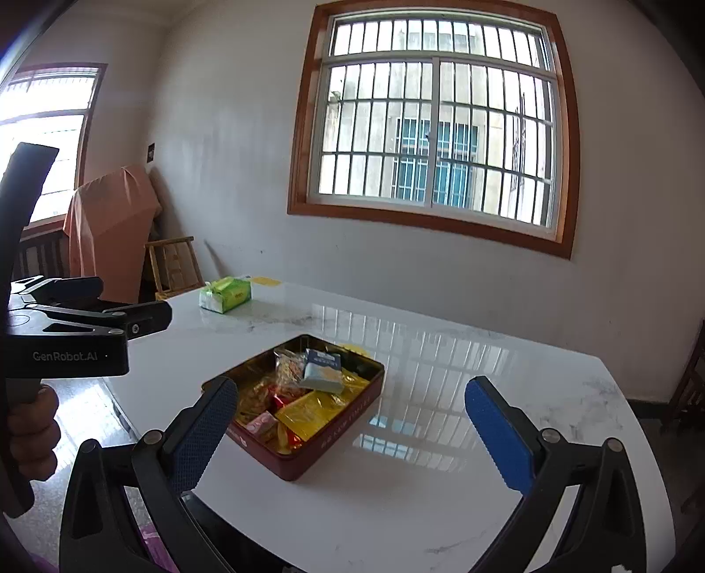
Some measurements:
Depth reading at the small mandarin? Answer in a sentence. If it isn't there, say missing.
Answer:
missing
Compare the tin with point (209,109): which one is closer to the camera? Answer in a sentence. If it isn't there, say missing.
Answer:
In this photo, of the tin and point (209,109), the one closer to the camera is the tin.
Do you see a tissue pack anywhere?
Answer:
Yes
